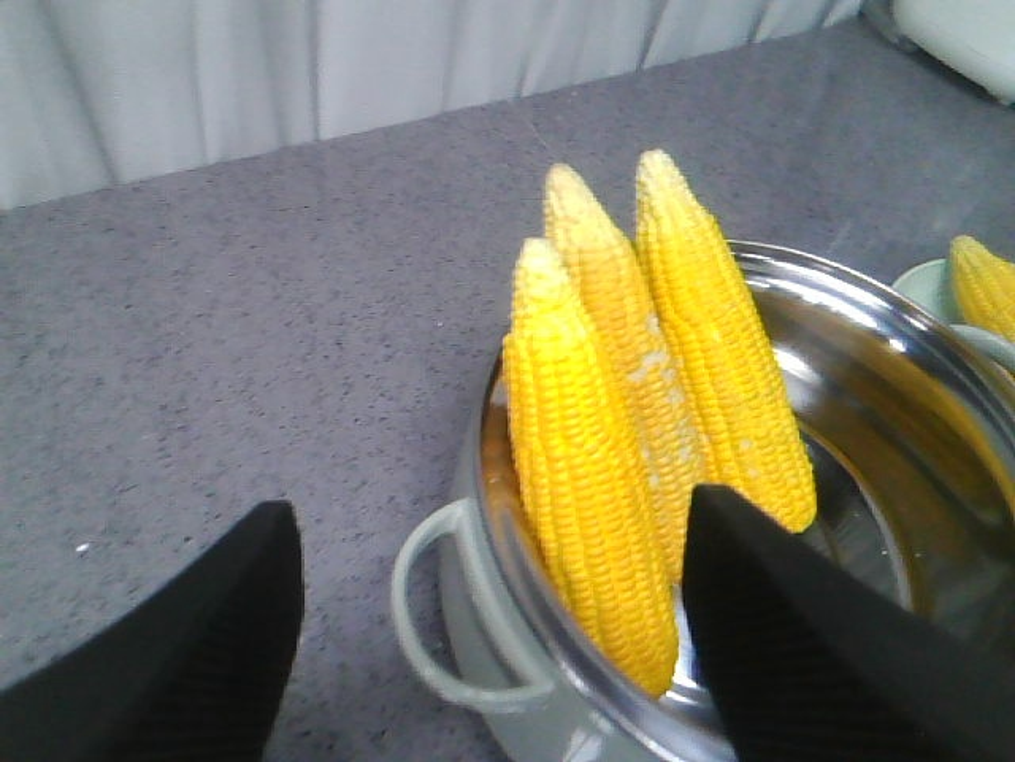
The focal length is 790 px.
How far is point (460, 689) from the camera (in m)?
0.253
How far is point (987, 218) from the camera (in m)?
0.636
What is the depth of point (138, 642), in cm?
8.0
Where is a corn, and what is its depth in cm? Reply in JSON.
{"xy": [579, 467], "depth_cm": 27.9}
